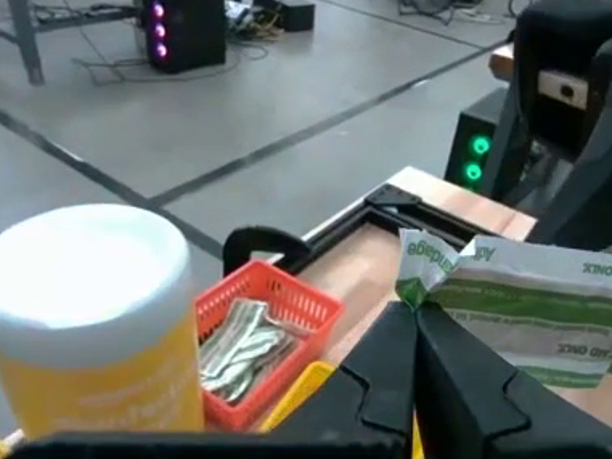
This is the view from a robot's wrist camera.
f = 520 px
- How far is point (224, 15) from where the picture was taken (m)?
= 3.633
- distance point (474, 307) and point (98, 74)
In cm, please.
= 371.2
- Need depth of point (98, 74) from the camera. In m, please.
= 3.438
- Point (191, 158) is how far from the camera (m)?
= 2.654
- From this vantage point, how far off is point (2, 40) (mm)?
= 3768
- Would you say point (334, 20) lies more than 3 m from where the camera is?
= yes
